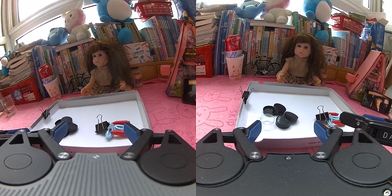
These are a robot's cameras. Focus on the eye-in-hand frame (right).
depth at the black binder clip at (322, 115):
28.5 cm.
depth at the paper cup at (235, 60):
36.8 cm.
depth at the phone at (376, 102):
40.4 cm.
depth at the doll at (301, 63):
44.6 cm.
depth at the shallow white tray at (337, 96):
38.6 cm.
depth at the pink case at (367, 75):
40.0 cm.
